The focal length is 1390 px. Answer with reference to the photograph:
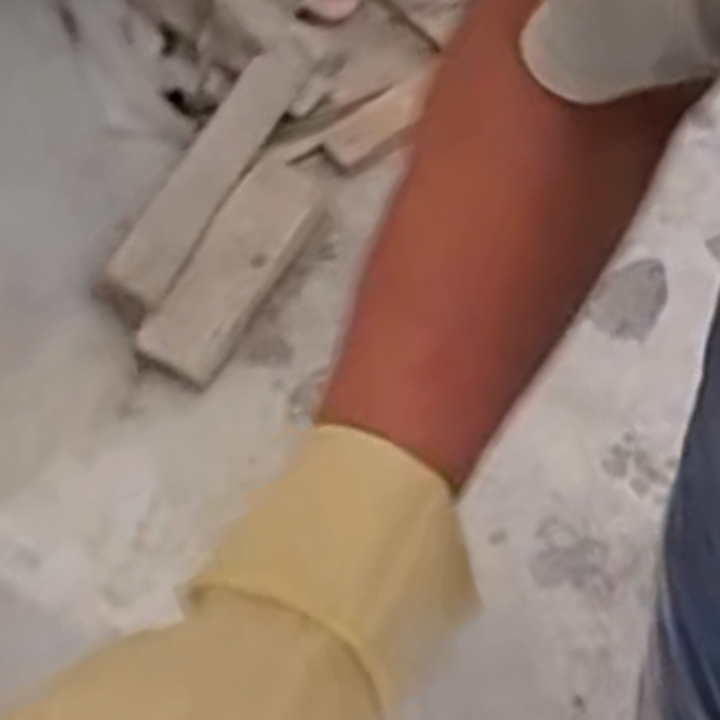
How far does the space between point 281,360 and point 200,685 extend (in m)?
1.176

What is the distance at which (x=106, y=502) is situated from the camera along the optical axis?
149.8 cm

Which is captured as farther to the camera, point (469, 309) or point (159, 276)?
point (159, 276)

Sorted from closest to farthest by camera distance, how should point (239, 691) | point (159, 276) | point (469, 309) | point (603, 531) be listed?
1. point (239, 691)
2. point (469, 309)
3. point (603, 531)
4. point (159, 276)

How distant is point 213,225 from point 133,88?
24.8 centimetres

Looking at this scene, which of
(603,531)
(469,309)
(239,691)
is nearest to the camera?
(239,691)

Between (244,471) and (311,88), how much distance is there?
0.491 meters

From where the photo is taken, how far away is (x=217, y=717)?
15.85 inches

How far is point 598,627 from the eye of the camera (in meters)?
1.363

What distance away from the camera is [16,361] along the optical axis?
1.556 metres

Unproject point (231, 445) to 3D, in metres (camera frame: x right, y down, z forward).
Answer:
(-0.137, 0.090, 1.527)

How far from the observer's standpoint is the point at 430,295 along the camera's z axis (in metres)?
0.443

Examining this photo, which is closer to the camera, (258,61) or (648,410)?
(648,410)

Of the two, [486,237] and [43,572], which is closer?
[486,237]

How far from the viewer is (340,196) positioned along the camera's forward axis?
160.9cm

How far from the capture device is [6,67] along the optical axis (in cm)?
161.9

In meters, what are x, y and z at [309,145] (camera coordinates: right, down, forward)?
(-0.061, -0.256, 1.651)

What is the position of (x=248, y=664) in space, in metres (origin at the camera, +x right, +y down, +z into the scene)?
(-0.031, 0.086, 0.414)

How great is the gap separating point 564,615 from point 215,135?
67.4cm

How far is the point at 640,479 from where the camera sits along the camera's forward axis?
1.437m

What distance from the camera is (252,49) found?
1.723m

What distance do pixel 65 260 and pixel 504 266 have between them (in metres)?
1.219

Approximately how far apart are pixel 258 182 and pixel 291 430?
29.0 centimetres
